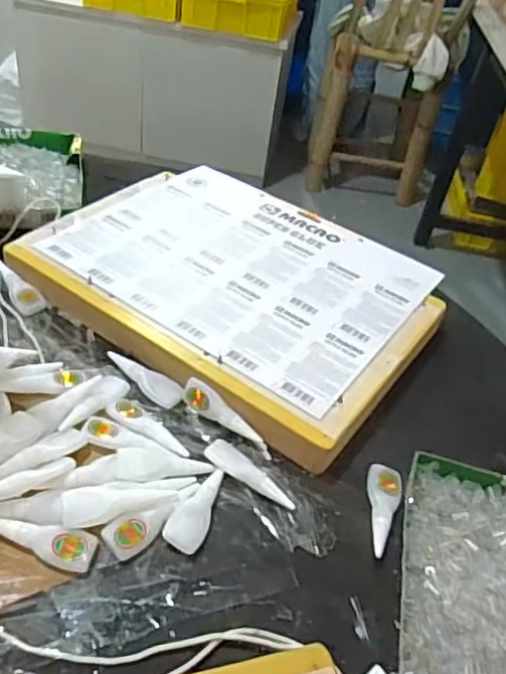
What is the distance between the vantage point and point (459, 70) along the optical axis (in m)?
2.282

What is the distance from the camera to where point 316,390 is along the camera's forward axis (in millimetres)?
559

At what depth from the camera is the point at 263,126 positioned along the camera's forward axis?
7.625ft

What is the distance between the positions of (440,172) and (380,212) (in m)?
0.267

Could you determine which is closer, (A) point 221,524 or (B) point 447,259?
(A) point 221,524

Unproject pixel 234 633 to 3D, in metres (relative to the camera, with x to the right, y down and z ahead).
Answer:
(-0.013, 0.203, 0.421)

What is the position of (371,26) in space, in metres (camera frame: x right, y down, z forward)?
(0.427, -1.121, 2.217)

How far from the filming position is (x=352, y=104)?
8.622ft

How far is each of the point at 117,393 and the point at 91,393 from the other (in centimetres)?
2.4

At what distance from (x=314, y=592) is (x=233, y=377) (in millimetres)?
193

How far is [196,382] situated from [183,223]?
0.252 meters

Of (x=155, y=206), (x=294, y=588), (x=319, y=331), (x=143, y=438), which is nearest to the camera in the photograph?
(x=294, y=588)

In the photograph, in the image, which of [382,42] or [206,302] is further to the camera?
[382,42]

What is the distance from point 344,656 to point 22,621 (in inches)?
8.77

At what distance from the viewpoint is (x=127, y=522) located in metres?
0.460

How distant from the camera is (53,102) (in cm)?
234.9

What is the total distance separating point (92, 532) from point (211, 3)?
2.113m

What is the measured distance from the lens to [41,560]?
43.2 centimetres

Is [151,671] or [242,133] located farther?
[242,133]

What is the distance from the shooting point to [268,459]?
0.542 m

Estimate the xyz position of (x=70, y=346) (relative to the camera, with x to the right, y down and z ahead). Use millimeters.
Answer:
(-184, 10, 607)

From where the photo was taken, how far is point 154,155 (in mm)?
2447

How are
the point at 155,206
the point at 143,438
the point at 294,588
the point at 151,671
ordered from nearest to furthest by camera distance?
the point at 151,671 → the point at 294,588 → the point at 143,438 → the point at 155,206
